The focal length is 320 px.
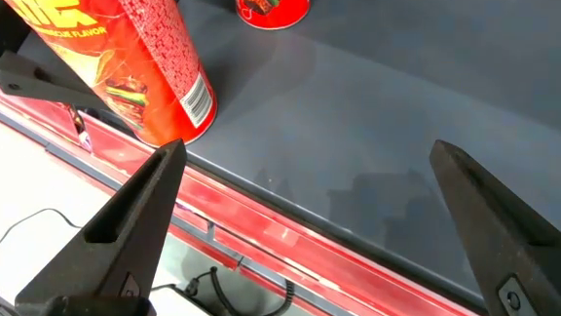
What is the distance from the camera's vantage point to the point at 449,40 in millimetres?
265

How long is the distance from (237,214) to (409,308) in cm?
12.1

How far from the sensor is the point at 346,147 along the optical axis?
0.226m

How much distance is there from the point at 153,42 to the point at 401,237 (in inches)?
6.92

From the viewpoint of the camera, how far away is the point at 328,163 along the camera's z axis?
0.221 meters

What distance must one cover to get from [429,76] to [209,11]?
196 mm

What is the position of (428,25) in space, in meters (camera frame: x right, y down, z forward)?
(0.125, -0.112, 0.273)

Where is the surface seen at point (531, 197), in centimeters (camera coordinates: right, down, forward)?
(16.1, 2.5, 20.5)

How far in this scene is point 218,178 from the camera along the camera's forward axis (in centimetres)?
22.2

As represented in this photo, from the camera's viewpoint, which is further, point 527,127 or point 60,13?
point 527,127

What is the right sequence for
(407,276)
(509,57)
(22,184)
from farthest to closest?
(22,184)
(509,57)
(407,276)

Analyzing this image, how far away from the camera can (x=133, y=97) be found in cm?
17.4

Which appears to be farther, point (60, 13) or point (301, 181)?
point (301, 181)

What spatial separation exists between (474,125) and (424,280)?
0.117 metres

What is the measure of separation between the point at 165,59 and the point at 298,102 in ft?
0.352

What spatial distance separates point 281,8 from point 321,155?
0.126m

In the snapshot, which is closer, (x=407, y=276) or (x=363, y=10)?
(x=407, y=276)

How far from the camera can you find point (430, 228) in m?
0.199

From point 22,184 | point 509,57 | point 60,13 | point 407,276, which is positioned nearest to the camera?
point 60,13

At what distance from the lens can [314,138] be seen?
230 mm

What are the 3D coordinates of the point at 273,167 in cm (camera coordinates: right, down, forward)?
(-0.5, 0.7, 22.2)

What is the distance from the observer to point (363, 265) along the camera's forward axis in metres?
0.193

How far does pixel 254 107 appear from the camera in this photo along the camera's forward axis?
244 millimetres
